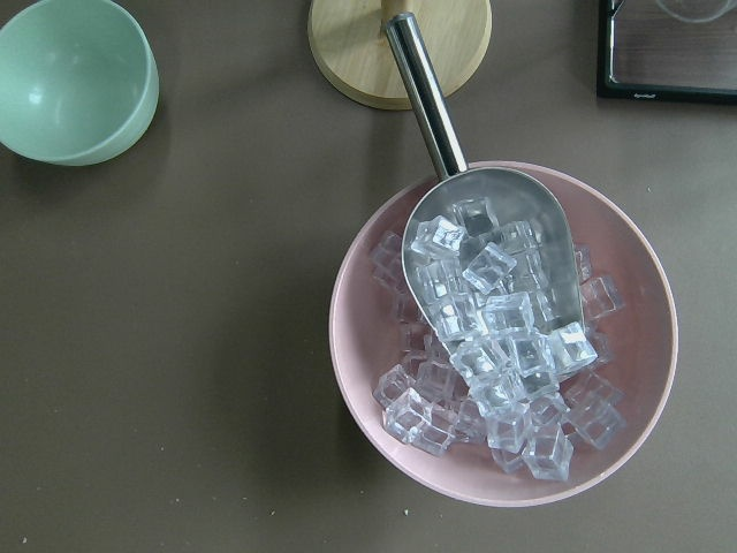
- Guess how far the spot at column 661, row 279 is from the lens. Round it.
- Roughly 30 cm.
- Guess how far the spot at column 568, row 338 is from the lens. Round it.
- Roughly 30 cm.
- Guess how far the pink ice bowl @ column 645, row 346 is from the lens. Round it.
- Roughly 32 cm.
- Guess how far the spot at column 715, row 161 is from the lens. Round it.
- Roughly 41 cm.
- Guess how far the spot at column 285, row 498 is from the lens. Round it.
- Roughly 39 cm.
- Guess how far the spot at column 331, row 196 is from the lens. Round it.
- Roughly 43 cm.
